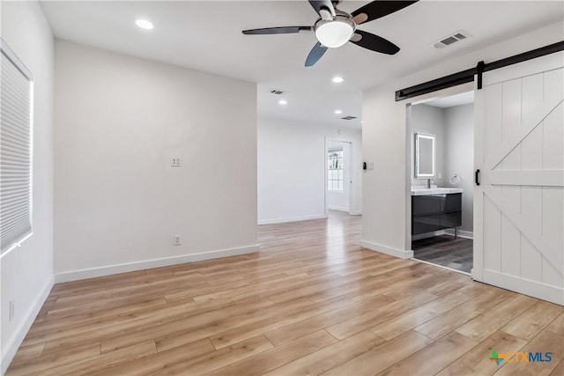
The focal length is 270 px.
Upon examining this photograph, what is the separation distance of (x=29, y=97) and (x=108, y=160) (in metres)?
1.06

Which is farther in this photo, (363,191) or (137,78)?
(363,191)

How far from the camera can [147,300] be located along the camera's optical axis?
8.09ft

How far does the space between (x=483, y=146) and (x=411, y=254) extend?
1661 mm

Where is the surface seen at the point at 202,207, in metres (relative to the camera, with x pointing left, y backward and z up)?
(1.08, -3.68, -0.26)

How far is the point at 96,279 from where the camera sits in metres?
2.96

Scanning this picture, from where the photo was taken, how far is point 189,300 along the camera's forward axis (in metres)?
2.47

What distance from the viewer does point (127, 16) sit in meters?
2.41

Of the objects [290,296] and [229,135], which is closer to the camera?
[290,296]

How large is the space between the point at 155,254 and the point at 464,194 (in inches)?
212

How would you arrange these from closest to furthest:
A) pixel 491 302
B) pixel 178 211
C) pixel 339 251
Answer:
pixel 491 302 → pixel 178 211 → pixel 339 251

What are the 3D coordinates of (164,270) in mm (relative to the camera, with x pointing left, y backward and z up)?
(1411, -3260, -994)

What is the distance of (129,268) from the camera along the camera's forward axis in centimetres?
320

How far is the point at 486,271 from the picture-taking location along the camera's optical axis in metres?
2.87

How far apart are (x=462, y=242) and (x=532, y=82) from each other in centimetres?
297

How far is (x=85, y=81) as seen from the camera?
9.70 feet

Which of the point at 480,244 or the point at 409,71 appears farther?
the point at 409,71

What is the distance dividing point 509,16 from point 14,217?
13.5 feet

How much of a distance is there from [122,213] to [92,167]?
0.60 meters

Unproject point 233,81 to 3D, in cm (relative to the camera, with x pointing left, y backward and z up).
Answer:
(69, -388, 152)

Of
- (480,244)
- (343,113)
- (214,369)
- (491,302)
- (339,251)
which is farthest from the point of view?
(343,113)

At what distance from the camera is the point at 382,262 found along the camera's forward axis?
3566 mm

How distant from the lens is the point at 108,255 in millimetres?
3107
